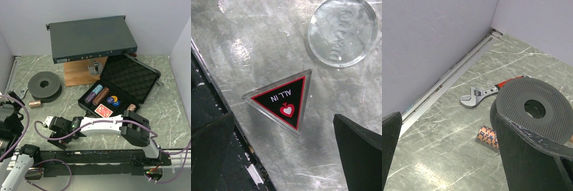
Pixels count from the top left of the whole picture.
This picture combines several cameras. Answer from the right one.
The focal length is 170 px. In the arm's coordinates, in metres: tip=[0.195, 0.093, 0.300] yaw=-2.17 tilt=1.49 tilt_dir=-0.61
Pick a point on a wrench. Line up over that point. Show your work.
Wrench: at (481, 94)
Going straight down, the gripper lands at: (439, 176)
Error right in the image ≈ 0.110 m
Error up in the image ≈ 0.222 m
Image right, in the arm's axes = (cos(yaw), sin(yaw)) = (cos(-2.17), sin(-2.17)) = (-0.564, -0.826)
Image up, in the arm's axes = (-sin(yaw), cos(yaw)) = (0.826, -0.564)
Move = error right × image right + error up × image up = 0.110 × (-0.564, -0.826) + 0.222 × (0.826, -0.564) = (0.121, -0.216) m
Target = tip + move = (0.195, 0.093) + (0.121, -0.216) = (0.316, -0.123) m
Distance to move = √(0.121² + (-0.216)²) = 0.248 m
Lined up to begin with (within 0.02 m)? 0.248 ≥ 0.02, so no
